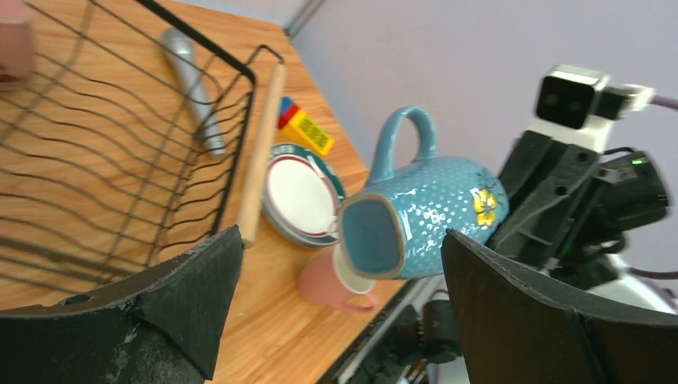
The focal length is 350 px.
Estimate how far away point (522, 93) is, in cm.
70.4
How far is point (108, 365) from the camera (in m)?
0.064
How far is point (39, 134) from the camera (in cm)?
38.3
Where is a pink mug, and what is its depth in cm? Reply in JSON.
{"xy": [330, 284], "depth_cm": 48.9}
